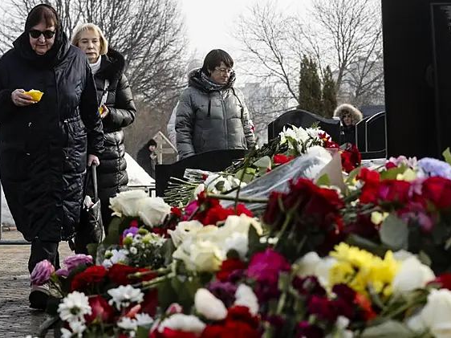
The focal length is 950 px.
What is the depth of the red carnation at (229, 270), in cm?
154.1
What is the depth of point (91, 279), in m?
2.131
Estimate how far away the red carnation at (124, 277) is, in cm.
202.3
